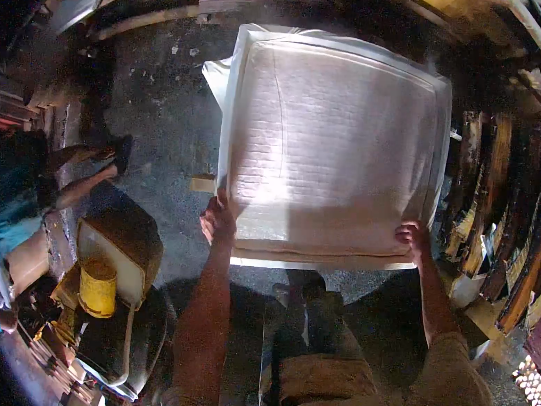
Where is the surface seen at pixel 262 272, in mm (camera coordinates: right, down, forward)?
(-54, 400, 1191)

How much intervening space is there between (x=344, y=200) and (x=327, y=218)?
6.0cm

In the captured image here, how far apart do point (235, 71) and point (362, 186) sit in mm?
401

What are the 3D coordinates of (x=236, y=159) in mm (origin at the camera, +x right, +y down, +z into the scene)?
(-79, -98, 480)

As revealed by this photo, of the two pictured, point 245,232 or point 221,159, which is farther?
point 245,232

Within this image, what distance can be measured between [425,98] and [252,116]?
0.458 meters

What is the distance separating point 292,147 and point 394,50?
360mm

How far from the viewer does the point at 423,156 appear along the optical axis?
0.459m

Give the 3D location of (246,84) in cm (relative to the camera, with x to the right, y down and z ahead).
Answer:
(-6.0, -26.4, 42.7)

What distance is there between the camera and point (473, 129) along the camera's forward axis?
0.438m

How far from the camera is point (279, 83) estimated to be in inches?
16.93

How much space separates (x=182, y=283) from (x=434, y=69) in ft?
5.198

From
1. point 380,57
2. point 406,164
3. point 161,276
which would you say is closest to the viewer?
point 380,57

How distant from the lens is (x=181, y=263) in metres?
1.199

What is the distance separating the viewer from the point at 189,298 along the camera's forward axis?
127.3cm

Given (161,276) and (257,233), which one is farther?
(161,276)

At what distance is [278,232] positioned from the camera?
1.746 feet

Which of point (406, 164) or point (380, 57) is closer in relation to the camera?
point (380, 57)

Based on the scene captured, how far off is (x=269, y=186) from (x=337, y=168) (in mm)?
167

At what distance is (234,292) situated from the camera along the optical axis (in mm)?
1227

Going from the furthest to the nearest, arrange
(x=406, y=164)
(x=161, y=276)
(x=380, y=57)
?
(x=161, y=276), (x=406, y=164), (x=380, y=57)

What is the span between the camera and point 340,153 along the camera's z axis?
18.81 inches

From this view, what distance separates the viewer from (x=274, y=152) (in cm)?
47.9
